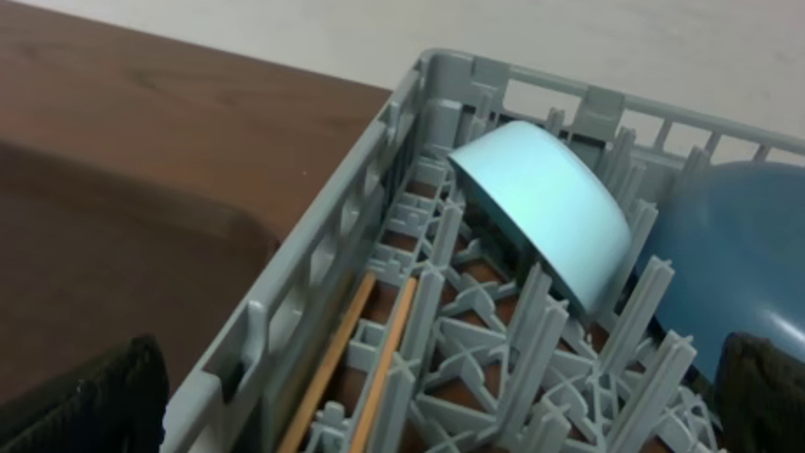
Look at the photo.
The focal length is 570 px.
### Is the chopsticks @ x=357, y=361 less than 30 centimeters from the gripper's fingertips?
yes

